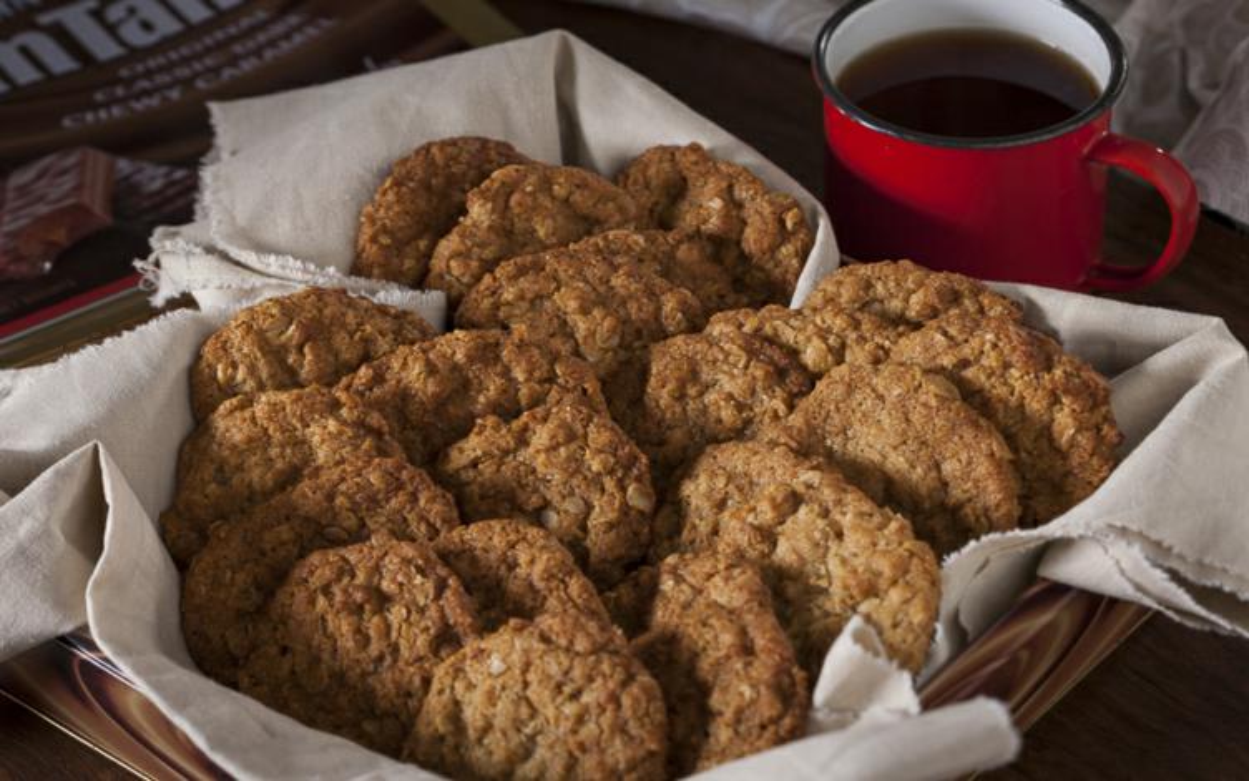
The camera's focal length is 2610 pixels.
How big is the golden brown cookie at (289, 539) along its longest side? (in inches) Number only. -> 2.8
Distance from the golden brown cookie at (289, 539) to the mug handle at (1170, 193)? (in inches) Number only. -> 10.9
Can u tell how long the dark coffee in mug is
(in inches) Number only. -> 3.1
